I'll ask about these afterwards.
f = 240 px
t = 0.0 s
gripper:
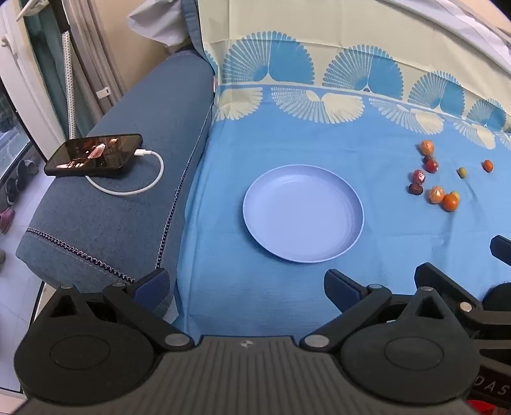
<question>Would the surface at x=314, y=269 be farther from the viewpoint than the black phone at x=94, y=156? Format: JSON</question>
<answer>{"result": true}</answer>
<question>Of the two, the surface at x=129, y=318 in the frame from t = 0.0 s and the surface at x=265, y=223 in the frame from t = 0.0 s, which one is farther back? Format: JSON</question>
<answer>{"result": "surface at x=265, y=223 in the frame from t = 0.0 s"}</answer>
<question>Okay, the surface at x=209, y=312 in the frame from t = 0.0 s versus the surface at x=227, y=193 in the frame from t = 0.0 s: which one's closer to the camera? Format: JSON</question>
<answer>{"result": "surface at x=209, y=312 in the frame from t = 0.0 s"}</answer>
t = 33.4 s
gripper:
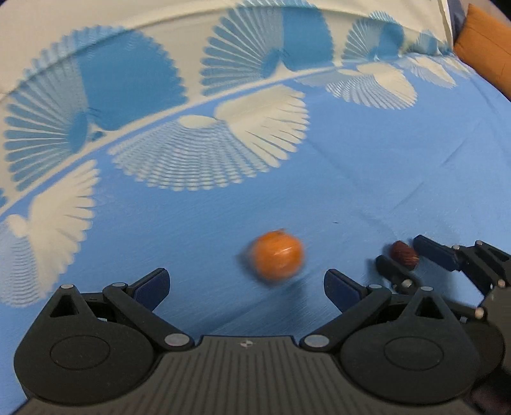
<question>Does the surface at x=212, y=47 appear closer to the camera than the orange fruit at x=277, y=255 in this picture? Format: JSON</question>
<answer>{"result": false}</answer>
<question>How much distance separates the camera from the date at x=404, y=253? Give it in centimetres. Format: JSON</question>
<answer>{"result_cm": 17}</answer>
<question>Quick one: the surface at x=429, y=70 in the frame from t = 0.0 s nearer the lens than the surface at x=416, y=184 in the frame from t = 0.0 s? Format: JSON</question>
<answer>{"result": false}</answer>
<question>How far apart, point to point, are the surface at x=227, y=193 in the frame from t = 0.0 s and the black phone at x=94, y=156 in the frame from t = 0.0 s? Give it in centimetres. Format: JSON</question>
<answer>{"result_cm": 24}</answer>
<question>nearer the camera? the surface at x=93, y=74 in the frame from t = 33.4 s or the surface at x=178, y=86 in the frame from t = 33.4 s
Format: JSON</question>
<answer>{"result": "surface at x=93, y=74 in the frame from t = 33.4 s"}</answer>
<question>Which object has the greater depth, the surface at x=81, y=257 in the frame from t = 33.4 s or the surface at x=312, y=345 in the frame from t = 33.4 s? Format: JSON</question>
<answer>{"result": "surface at x=81, y=257 in the frame from t = 33.4 s"}</answer>
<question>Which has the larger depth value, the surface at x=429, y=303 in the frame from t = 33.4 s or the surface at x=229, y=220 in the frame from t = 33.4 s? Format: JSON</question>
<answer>{"result": "surface at x=229, y=220 in the frame from t = 33.4 s"}</answer>
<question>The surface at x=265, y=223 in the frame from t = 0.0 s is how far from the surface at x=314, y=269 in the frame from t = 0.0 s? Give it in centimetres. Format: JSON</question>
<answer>{"result_cm": 11}</answer>
